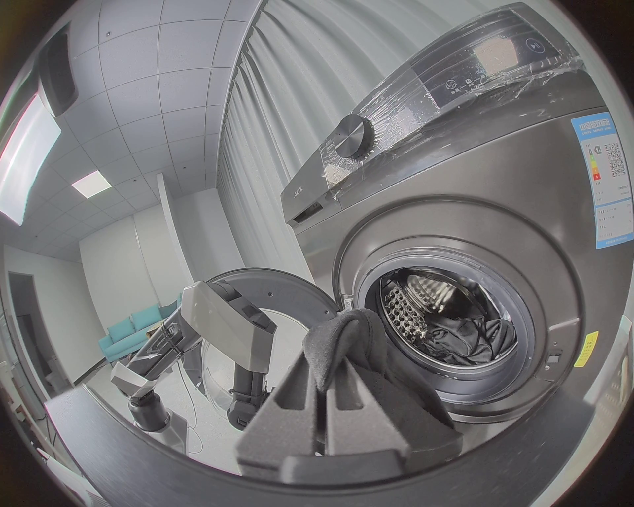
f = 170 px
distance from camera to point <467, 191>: 130mm
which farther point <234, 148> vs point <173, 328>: point <234, 148>
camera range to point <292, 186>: 388mm
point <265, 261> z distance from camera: 2500mm
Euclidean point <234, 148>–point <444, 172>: 2723mm
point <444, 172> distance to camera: 140mm
